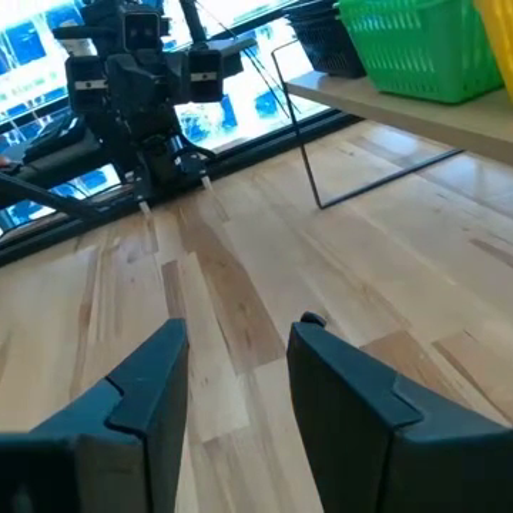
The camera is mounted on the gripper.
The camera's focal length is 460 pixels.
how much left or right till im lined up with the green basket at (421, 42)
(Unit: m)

right 0.110 m

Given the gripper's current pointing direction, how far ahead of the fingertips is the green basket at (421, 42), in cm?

17.7 cm

